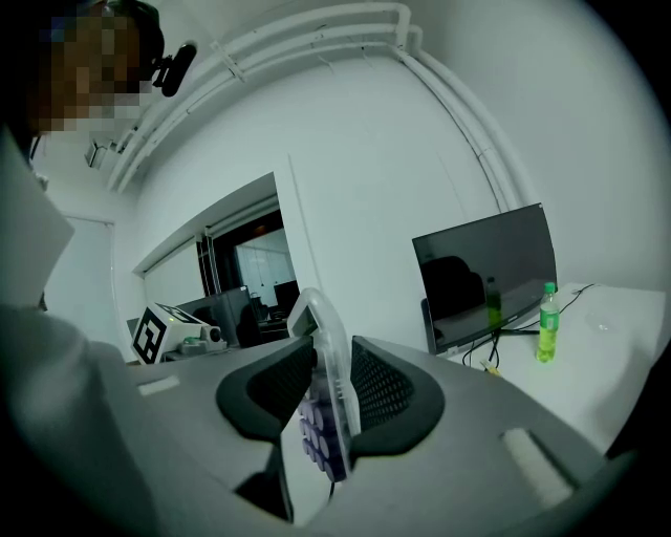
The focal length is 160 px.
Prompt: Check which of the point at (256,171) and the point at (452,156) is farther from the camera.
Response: the point at (256,171)

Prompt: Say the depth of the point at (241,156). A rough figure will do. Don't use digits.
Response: seven hundred ninety-five millimetres

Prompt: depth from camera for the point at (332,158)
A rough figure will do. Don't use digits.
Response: seven hundred seven millimetres

